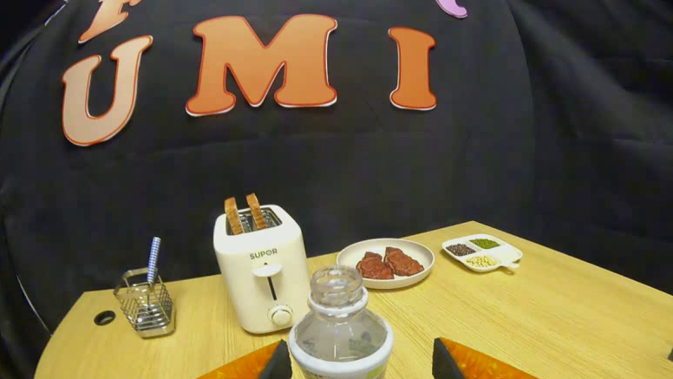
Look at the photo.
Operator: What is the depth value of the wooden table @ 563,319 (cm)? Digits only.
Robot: 27.2
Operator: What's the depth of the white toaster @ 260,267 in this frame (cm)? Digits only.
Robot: 29.9
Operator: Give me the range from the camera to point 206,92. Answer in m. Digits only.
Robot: 0.529
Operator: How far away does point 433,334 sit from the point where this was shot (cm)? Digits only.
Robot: 30.8
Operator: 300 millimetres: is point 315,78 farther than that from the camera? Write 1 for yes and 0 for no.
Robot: 1
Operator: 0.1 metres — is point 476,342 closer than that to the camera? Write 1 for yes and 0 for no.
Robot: 0
